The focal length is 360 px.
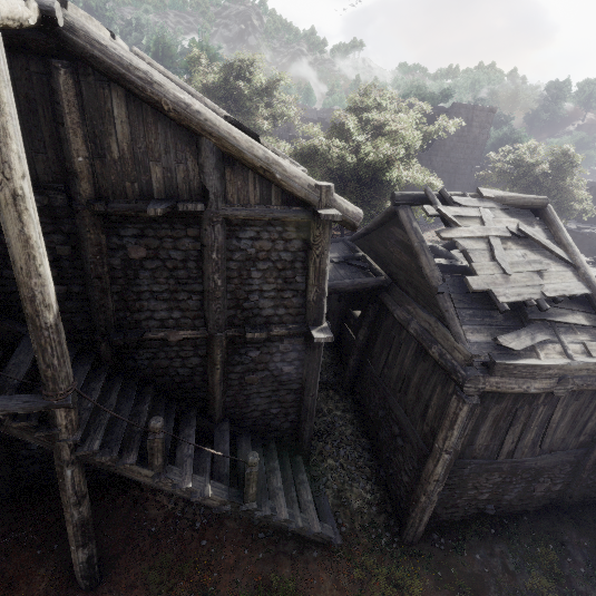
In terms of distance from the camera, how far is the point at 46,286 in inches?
207

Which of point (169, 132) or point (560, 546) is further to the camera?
point (560, 546)

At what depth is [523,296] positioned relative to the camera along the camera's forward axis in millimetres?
8829

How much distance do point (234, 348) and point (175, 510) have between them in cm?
472

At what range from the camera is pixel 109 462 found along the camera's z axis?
680 cm

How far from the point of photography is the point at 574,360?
870cm

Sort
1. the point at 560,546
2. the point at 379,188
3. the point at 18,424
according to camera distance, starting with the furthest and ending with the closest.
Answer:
the point at 379,188, the point at 560,546, the point at 18,424

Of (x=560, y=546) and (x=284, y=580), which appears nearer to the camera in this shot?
(x=284, y=580)

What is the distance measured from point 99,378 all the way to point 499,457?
9819 mm

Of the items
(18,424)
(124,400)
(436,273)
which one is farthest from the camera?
(436,273)

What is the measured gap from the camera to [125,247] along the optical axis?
7.34m

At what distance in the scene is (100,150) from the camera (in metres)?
6.49

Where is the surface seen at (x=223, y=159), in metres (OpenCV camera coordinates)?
(-1.50, -2.79, 7.04)

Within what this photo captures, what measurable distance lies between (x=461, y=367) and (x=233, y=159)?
268 inches

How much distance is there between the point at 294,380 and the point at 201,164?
19.4 feet

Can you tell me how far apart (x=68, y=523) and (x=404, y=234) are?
420 inches

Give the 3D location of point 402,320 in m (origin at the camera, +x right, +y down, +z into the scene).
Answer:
(3.09, 0.63, 10.57)

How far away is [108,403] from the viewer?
7480 millimetres

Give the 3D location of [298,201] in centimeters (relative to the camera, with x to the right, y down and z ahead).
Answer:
(0, -215, 775)

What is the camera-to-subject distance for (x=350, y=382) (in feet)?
44.1

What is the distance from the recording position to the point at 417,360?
391 inches

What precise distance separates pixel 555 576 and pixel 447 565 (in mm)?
2883

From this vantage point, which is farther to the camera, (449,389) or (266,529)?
(266,529)
